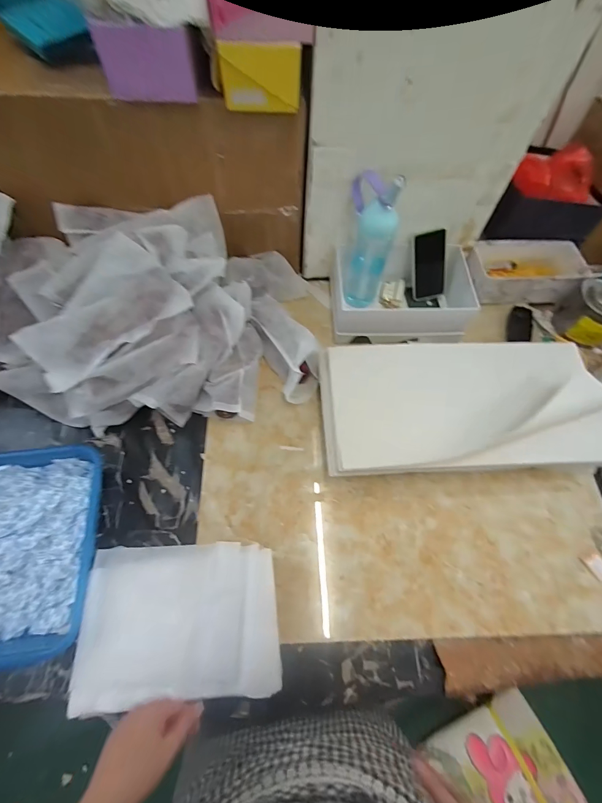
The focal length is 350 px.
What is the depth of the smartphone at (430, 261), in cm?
83.5
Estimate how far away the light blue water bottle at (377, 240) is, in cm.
76.6
